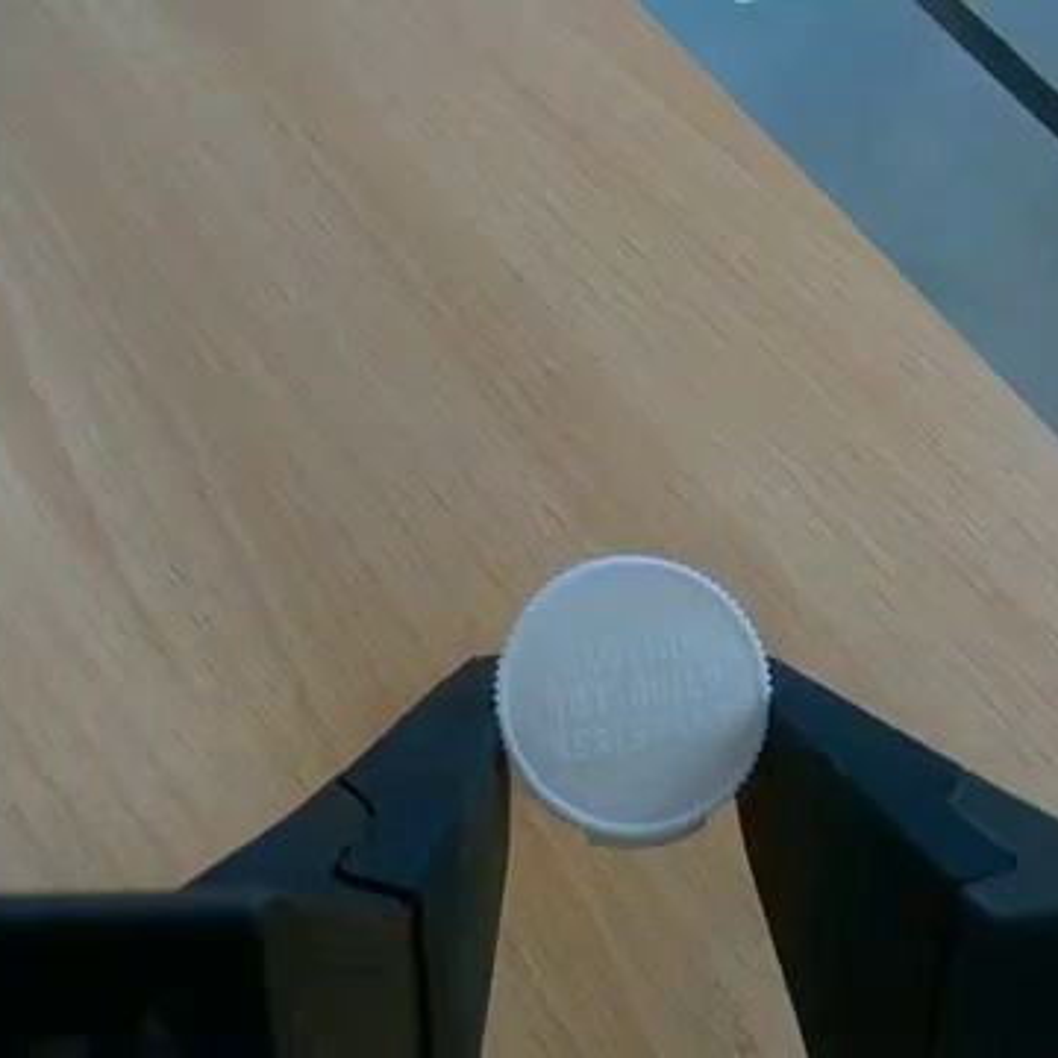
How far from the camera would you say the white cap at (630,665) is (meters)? approximately 0.090 meters
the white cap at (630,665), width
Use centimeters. approximately 2.6 centimeters
